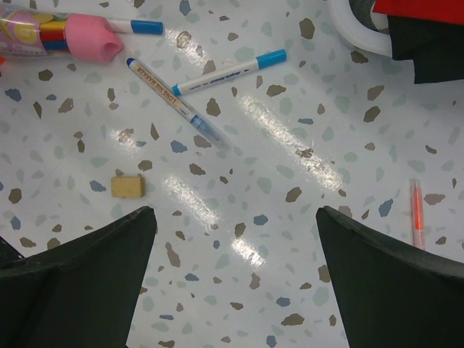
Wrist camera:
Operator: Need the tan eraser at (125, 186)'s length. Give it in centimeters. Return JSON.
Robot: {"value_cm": 3.4}
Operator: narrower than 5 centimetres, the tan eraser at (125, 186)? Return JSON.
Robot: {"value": true}
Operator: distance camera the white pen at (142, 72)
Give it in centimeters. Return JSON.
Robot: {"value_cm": 29.4}
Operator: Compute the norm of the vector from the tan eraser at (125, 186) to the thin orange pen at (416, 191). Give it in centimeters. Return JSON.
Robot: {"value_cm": 31.4}
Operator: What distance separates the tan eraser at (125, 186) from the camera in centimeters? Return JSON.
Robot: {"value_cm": 30.7}
